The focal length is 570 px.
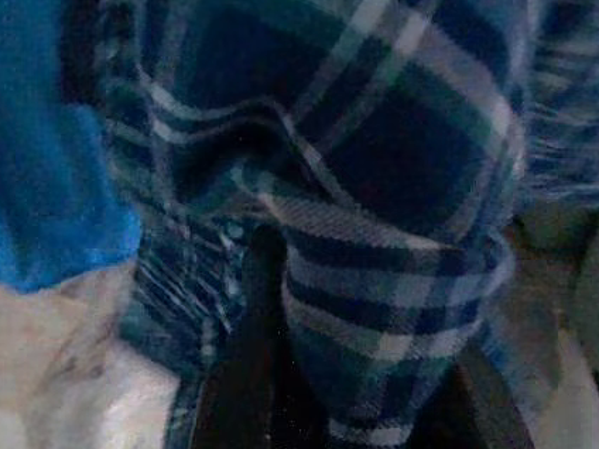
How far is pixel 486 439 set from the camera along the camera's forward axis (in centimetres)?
5.8

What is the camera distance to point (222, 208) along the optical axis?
0.07 metres

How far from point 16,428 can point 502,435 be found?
0.89 m

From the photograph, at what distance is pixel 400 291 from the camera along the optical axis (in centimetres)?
5.6

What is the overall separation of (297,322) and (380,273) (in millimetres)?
12

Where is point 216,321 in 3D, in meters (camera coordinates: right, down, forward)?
(-0.018, 0.021, 0.125)

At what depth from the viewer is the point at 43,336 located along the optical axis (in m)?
0.89

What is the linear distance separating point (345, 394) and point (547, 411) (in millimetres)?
895

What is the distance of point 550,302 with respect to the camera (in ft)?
3.15

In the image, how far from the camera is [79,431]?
2.615 ft

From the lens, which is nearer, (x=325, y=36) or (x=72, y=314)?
(x=325, y=36)

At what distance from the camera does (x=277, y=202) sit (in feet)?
0.20

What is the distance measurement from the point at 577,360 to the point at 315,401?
0.95 m

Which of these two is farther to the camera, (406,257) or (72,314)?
(72,314)

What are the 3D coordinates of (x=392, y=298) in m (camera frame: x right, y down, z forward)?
(0.009, 0.007, 0.056)

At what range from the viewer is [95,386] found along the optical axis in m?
0.84

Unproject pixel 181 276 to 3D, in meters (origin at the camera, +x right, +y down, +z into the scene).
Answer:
(-0.027, 0.012, 0.132)

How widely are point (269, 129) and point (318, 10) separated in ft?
0.04

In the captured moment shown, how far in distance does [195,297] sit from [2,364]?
869 millimetres

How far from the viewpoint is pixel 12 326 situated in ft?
2.95

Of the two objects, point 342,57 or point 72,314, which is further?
point 72,314
